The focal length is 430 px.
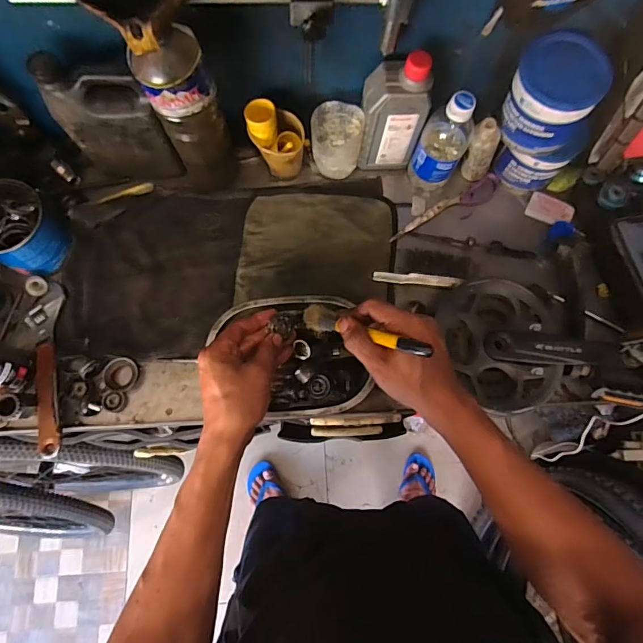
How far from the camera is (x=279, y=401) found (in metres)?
0.555

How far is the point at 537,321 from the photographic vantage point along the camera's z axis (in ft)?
1.879

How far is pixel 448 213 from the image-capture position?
0.654 meters

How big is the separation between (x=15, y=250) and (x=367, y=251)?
0.461 metres

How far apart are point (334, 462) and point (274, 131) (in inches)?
41.38

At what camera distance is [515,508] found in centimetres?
37.1

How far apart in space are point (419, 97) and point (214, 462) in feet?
1.563

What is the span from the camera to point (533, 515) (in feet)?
1.197

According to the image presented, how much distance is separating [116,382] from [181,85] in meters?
0.370

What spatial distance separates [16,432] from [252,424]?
0.402 meters

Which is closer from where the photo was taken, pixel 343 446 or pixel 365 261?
pixel 365 261

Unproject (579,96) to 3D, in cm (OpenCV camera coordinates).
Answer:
(29.7, -26.0, 49.8)

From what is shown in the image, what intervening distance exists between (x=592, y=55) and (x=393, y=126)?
23.4 centimetres

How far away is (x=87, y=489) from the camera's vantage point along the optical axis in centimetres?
130.7

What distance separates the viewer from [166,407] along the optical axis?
0.574 metres

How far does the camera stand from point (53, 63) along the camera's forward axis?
47.3 centimetres

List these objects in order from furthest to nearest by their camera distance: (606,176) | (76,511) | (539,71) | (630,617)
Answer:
(76,511) → (606,176) → (539,71) → (630,617)

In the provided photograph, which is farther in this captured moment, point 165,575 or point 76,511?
point 76,511

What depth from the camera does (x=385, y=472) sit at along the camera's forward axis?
1341 mm

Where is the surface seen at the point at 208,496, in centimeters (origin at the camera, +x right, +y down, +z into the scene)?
(-9.9, 15.5, 38.1)

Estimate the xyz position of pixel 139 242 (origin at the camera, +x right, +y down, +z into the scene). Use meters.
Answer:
(-0.264, -0.115, 0.629)

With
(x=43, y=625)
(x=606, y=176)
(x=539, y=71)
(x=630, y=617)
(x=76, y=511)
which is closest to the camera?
(x=630, y=617)

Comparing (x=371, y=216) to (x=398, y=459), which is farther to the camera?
(x=398, y=459)
